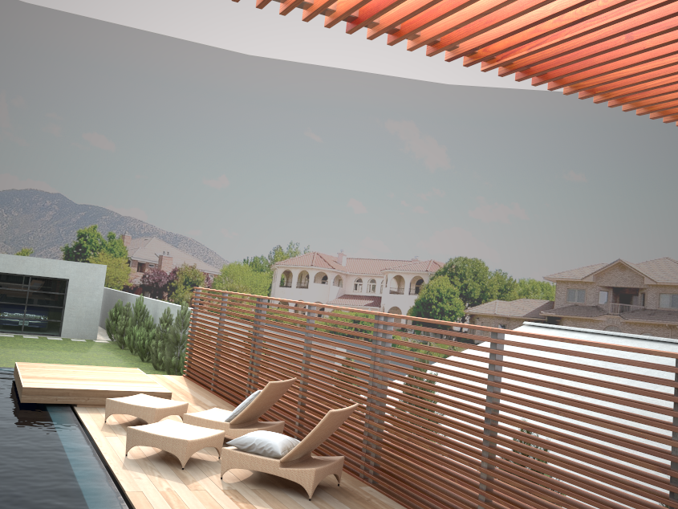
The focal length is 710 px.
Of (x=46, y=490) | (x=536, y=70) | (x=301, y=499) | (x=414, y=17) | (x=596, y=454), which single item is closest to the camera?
(x=414, y=17)

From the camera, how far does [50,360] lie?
18.9 m

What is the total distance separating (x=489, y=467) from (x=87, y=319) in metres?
22.9

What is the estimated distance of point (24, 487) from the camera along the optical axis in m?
6.04

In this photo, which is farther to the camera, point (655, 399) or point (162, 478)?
point (655, 399)

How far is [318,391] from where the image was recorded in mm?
8601

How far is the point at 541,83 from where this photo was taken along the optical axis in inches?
145

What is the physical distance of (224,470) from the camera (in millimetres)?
6949

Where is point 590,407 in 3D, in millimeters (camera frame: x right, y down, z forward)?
(1697, 1026, 4894)

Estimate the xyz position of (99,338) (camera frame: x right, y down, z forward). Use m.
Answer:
(-9.10, 3.17, 26.89)

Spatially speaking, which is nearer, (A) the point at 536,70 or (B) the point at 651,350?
(A) the point at 536,70

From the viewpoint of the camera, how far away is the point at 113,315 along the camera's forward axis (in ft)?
83.6

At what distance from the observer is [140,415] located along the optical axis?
8727 mm

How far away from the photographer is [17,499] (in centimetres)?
572

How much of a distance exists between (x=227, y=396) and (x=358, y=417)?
4.33 meters

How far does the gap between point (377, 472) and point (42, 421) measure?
4.22 metres

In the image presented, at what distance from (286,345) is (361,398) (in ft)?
6.81

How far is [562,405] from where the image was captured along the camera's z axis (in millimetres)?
12806

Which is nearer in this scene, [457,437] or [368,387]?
[457,437]

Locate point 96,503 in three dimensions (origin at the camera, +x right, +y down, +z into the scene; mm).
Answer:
(-1975, 2023, 5853)

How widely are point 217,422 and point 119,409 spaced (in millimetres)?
1419

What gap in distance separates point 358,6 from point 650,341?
45.0 feet

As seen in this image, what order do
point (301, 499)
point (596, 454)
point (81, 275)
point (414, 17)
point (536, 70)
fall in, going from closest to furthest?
point (414, 17) < point (536, 70) < point (301, 499) < point (596, 454) < point (81, 275)
